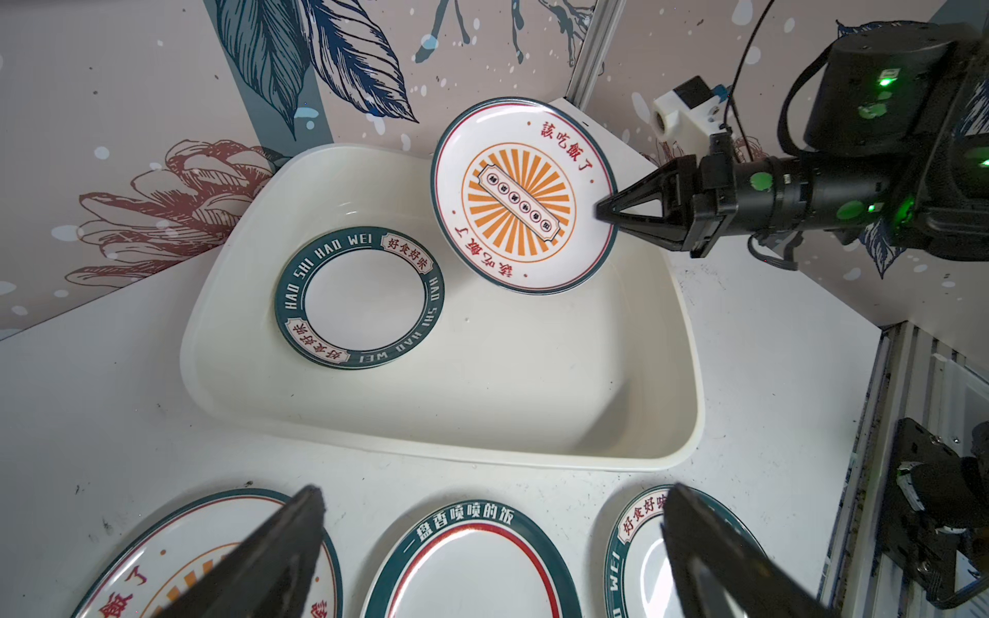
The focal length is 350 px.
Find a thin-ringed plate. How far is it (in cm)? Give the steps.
Position in the image: (475, 563)
Endpoints: (387, 559), (562, 559)
Apparent size = 562 − 387 = 175 px
Physical size ≈ 15.1 cm
Distance = focal length × physical size / apparent size = 350 × 15.1 / 175 = 30.2 cm
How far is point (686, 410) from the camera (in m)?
0.337
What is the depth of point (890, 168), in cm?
24.9
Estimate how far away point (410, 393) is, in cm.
37.2
